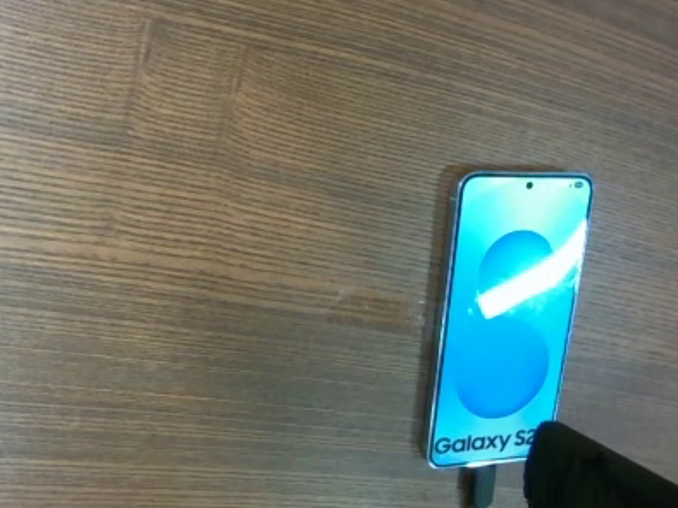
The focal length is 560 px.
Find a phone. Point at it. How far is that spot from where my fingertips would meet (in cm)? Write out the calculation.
Where the fingertips would meet: at (260, 449), depth: about 9.5 cm
Phone: at (523, 209), depth: about 25.1 cm
Forward = object depth - fingertip depth = 25.1 - 9.5 = 15.6 cm
Right of the fingertips: about 11.7 cm
Down from the fingertips: about -5.3 cm
Straight-line distance = sqrt(forward^2 + right^2 + down^2) = sqrt(15.6^2 + 11.7^2 + (-5.3)^2) = 20.2 cm
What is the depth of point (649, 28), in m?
0.255
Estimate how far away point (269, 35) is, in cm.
21.7
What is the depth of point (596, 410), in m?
0.299
